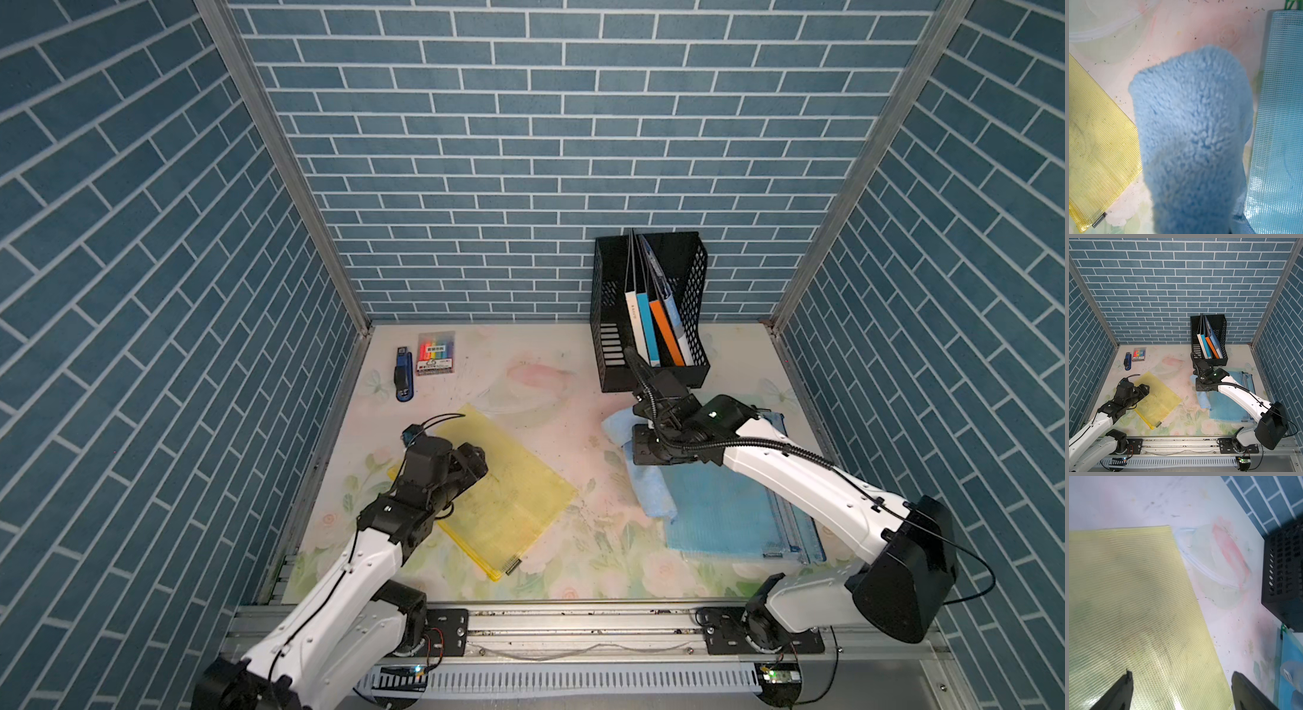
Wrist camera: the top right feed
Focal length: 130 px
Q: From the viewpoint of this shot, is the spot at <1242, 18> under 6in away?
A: no
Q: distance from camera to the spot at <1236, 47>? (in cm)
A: 22.1
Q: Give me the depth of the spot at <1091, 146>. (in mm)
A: 309
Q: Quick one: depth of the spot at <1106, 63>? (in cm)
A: 29.3
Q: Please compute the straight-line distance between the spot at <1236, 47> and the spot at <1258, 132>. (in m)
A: 0.143
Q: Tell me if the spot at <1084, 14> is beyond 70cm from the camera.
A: no
